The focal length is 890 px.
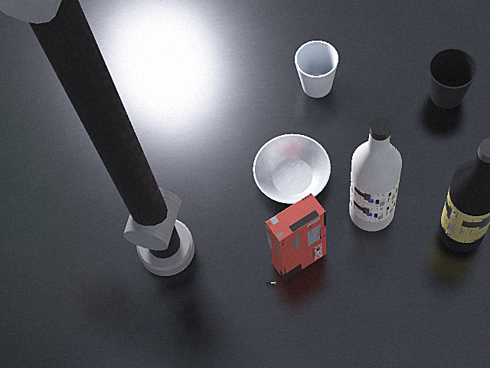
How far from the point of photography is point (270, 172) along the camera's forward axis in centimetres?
157.2

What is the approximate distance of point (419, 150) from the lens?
5.159ft

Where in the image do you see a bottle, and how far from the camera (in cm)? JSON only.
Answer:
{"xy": [375, 179], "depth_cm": 134.1}

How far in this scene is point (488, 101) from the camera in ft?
5.26

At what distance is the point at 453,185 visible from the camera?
4.377ft

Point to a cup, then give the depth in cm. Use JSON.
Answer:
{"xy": [316, 64], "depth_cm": 163.3}

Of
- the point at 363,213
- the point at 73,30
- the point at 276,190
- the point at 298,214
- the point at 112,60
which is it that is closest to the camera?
the point at 73,30

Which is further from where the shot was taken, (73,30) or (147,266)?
(147,266)

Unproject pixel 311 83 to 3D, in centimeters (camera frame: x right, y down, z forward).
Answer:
(11.8, -17.6, 158.0)

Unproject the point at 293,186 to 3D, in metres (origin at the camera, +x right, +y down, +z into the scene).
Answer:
(0.085, 0.005, 1.559)

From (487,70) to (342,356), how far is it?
23.46 inches

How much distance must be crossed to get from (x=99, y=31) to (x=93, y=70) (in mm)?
781

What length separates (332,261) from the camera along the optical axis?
1.50 meters

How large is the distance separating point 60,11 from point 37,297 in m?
0.75

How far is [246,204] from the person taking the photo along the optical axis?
1557 millimetres

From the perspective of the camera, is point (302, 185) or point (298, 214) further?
point (302, 185)

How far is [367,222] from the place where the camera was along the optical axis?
148.6cm

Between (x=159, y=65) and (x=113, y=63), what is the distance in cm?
9.0

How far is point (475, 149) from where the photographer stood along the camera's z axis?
156.4 centimetres
